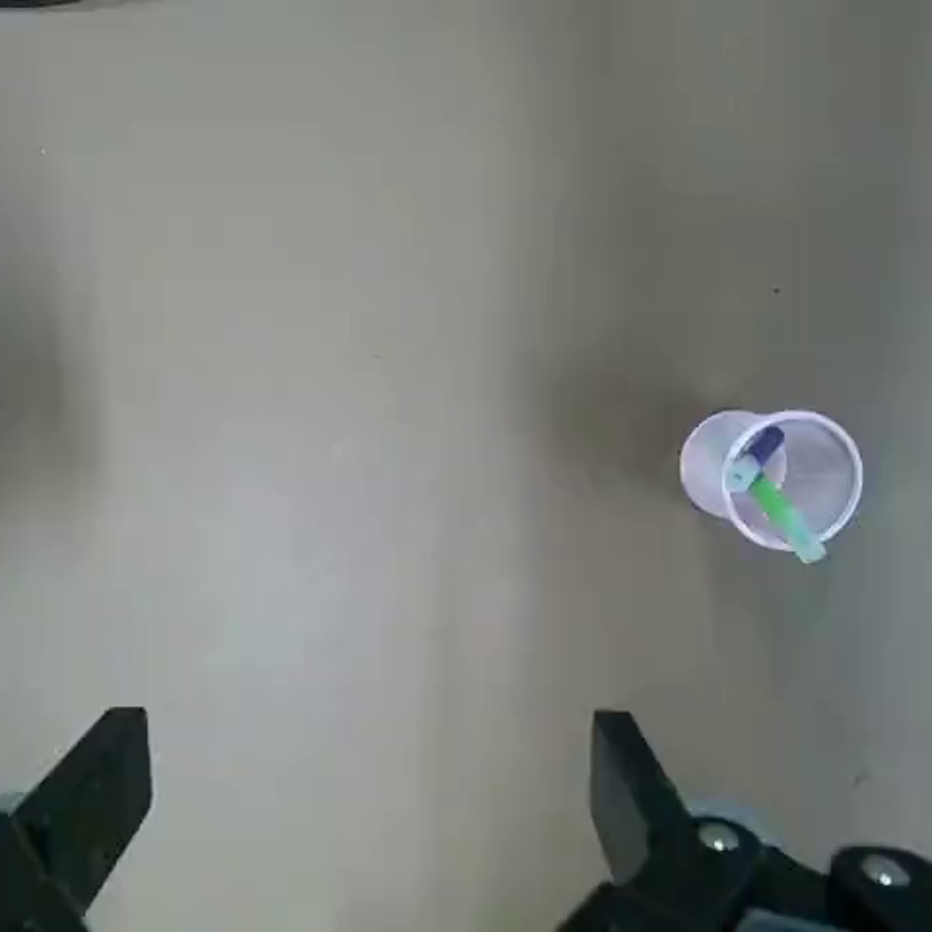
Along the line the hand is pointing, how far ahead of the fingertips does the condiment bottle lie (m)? Can't see any condiment bottle.
How far off is the pink cup at x=771, y=482 from the fingertips in each gripper direction (m)? Count right and up and forward as positive. 0.240, 0.003, 0.352
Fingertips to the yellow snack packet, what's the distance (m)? Yellow snack packet not visible.
